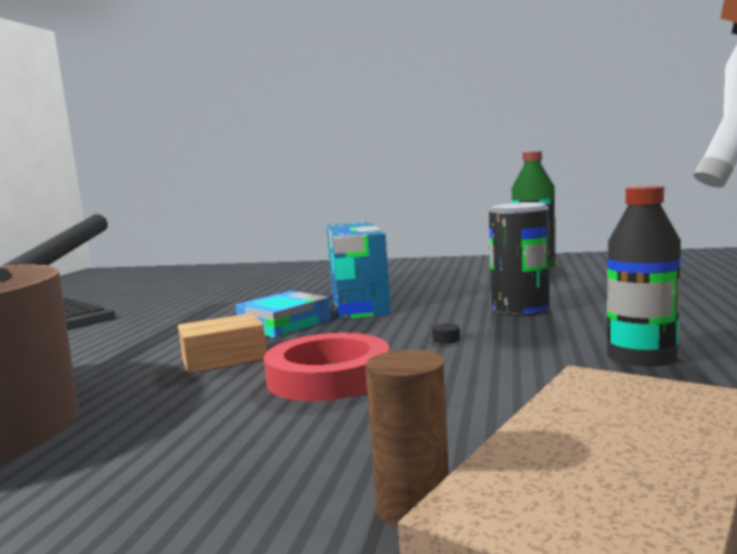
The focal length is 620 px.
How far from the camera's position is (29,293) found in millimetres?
432

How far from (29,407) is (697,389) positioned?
0.446m

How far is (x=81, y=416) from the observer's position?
0.489m

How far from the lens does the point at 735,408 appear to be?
0.350 metres

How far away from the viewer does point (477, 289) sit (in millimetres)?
844

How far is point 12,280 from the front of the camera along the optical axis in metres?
0.544

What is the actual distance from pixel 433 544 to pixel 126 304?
29.79 inches

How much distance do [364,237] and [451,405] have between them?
11.90 inches

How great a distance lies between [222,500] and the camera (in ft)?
1.152

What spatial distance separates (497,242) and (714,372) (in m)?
0.264

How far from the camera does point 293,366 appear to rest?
502 millimetres

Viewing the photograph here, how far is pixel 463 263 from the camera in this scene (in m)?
1.050

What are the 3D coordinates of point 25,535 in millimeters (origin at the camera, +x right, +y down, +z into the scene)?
(-185, 139, 330)

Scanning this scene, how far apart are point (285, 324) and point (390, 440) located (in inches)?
15.54

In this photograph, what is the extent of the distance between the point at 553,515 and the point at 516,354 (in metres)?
0.312

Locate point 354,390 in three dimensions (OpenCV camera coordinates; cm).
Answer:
(-1.1, 9.1, 49.1)

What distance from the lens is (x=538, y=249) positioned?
0.676 meters

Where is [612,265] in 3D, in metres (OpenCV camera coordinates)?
(0.206, -0.009, 0.518)
